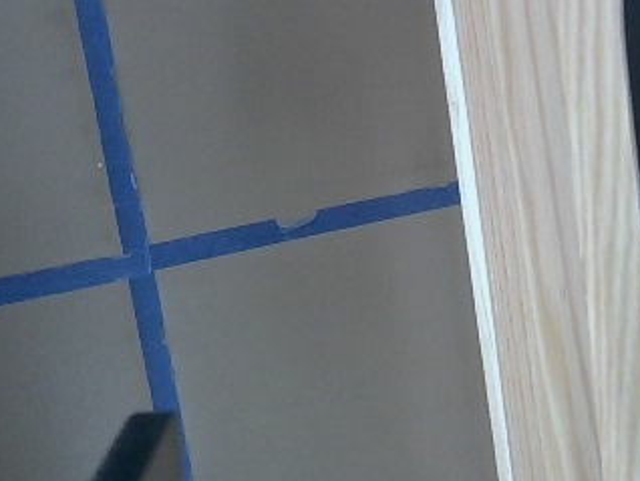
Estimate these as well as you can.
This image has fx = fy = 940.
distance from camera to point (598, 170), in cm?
24.5 cm
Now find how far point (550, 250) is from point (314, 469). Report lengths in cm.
14.0 cm
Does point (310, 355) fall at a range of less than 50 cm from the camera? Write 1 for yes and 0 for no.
1
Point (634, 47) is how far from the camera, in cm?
13.3 cm
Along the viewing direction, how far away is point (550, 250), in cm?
32.1 cm
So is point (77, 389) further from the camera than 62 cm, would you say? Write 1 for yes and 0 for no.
0
